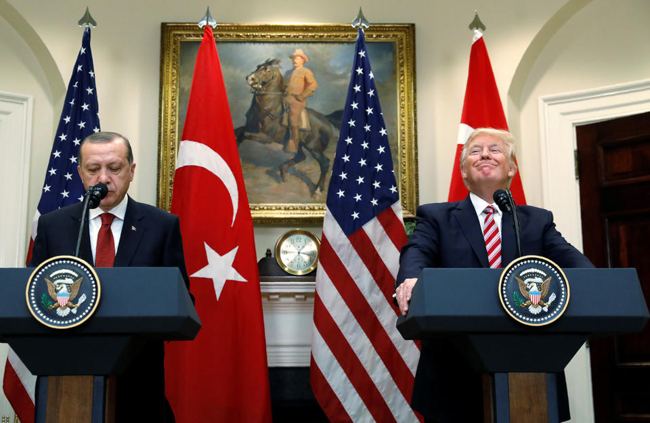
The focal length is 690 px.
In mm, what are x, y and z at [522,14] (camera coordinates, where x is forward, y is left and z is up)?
(4840, -1388, 1386)

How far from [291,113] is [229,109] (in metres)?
0.70

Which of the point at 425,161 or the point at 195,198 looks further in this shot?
the point at 425,161

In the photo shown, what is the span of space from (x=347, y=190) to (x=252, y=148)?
0.98 meters

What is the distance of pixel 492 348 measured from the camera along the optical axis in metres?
1.87

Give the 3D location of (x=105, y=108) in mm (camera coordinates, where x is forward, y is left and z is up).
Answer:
(4762, 1516, 712)

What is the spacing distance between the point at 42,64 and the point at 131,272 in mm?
3598

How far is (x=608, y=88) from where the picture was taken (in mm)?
4621

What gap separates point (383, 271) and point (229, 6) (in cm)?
231

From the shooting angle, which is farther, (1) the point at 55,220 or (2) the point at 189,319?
(1) the point at 55,220

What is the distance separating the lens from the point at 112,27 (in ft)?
16.1

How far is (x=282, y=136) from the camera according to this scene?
4.82 metres

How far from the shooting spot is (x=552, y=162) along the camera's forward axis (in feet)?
15.6

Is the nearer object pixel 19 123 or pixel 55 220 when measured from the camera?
pixel 55 220

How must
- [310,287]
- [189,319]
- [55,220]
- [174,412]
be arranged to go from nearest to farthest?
[189,319] → [55,220] → [174,412] → [310,287]

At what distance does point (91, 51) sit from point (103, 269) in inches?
133

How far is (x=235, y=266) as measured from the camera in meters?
3.89

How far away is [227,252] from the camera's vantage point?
3898mm

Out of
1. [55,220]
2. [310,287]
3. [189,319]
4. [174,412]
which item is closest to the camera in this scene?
[189,319]

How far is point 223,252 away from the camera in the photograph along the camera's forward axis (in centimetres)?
389

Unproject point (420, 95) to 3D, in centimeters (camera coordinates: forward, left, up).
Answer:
(492, -69, 83)

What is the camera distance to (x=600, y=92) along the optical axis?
4.66m

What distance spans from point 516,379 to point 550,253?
678 mm
